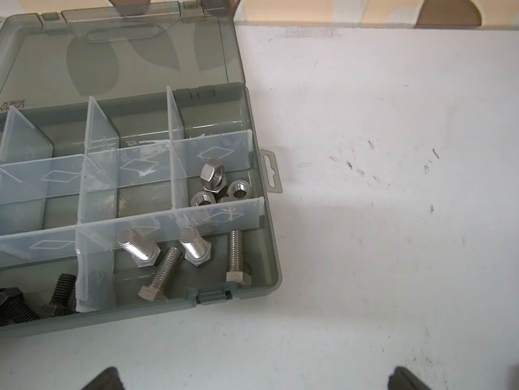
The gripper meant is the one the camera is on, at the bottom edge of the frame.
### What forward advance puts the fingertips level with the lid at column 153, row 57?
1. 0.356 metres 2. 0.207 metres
1

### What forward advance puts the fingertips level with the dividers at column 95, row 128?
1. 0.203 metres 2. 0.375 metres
1

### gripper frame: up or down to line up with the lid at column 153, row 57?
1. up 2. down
1

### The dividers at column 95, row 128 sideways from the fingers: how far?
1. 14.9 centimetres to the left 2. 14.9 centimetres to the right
1

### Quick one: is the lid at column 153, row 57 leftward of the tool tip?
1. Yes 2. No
1

